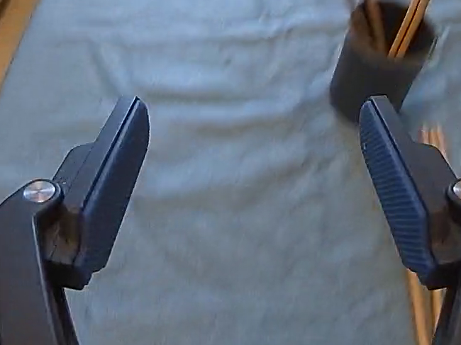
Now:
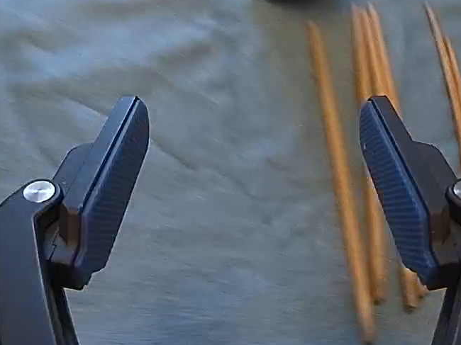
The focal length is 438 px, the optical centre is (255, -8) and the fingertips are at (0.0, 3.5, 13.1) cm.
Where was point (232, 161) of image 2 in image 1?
[321, 258]
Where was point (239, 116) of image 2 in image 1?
[327, 223]
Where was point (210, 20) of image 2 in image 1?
[300, 143]
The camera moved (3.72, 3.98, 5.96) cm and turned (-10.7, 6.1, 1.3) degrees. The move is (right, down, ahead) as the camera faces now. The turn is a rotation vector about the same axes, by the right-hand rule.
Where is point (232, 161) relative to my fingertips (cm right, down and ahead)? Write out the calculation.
Match in image 1: (321, 258)
Lens distortion: too large to triangulate
Estimated depth ≈ 26.0 cm
Right of the camera ≈ -1.4 cm
Down from the camera ≈ 10.6 cm
From the fingertips = (right, down, depth) − fingertips = (-1.4, 10.6, 26.0) − (0.0, 3.5, 13.1) = (-1.4, 7.1, 12.9) cm
Between the fingers? no
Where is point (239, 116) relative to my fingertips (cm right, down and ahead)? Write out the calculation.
Match in image 1: (327, 223)
Lens distortion: too large to triangulate
Estimated depth ≈ 28.3 cm
Right of the camera ≈ -1.1 cm
Down from the camera ≈ 8.3 cm
From the fingertips = (right, down, depth) − fingertips = (-1.1, 8.3, 28.3) − (0.0, 3.5, 13.1) = (-1.1, 4.8, 15.2) cm
Between the fingers? no
